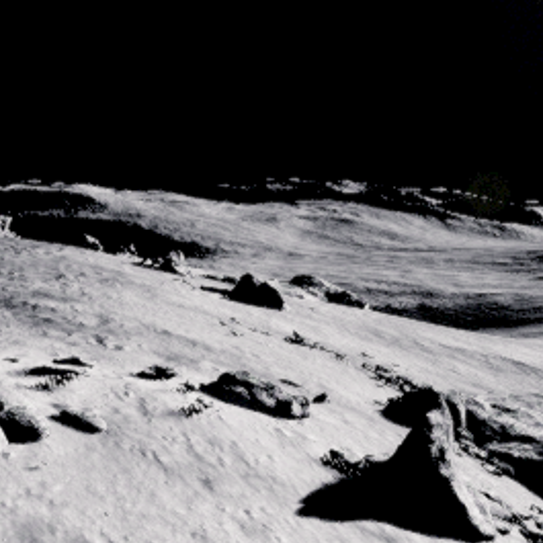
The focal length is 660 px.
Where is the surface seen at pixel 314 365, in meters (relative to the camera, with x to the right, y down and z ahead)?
(2.74, 5.71, 38.34)

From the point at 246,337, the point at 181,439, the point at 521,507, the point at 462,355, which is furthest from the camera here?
the point at 462,355

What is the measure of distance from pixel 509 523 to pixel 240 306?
40.3 meters

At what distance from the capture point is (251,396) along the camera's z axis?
2151cm

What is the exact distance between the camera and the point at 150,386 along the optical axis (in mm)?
20752

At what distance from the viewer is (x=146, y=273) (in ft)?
213

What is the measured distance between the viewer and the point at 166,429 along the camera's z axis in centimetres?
1681

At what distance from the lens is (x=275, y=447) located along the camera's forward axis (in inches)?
700

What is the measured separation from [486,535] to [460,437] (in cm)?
1473

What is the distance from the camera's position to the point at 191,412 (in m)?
18.4

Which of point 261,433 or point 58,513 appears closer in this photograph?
point 58,513

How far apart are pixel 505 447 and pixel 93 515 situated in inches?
870

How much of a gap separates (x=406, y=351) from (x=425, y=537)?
41107 mm

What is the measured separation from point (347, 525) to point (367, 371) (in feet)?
95.2

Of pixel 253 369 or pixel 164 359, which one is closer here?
pixel 164 359

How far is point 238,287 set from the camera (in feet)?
217

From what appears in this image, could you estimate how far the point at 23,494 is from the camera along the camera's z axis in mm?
12330

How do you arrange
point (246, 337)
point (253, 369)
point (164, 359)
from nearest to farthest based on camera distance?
point (164, 359) → point (253, 369) → point (246, 337)

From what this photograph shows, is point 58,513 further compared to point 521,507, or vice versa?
point 521,507

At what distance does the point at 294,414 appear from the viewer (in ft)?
71.8

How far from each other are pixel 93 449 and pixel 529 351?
6399 centimetres

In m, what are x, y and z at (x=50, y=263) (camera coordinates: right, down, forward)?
(-18.42, -0.36, 60.63)

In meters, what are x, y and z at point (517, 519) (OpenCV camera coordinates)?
(7.72, 7.85, 19.26)
